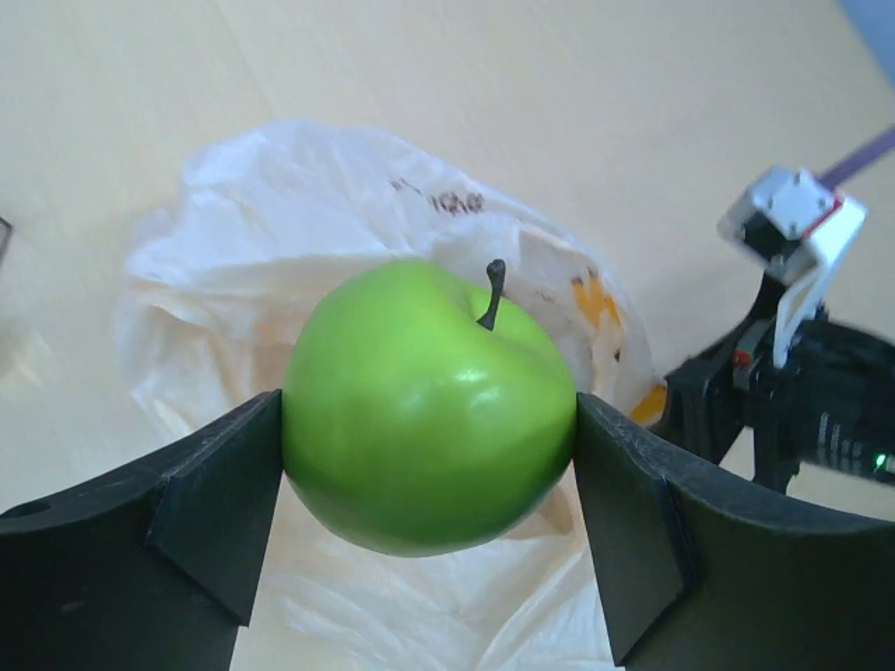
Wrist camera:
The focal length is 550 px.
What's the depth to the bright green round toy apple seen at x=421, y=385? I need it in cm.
11.4
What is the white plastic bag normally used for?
Carrying or storing items
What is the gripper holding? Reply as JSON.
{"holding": "green apple"}
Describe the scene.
A dark two-jawed gripper holds a shiny green apple with a dark stem above an open white plastic bag. The bag rests on a pale, light wood-coloured surface and has some dark and orange-yellow markings or items near its edge. A black and white mechanical device, possibly another robot arm, is at the right.
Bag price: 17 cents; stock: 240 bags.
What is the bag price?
17 cents
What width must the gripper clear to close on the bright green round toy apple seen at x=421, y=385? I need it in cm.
7.0
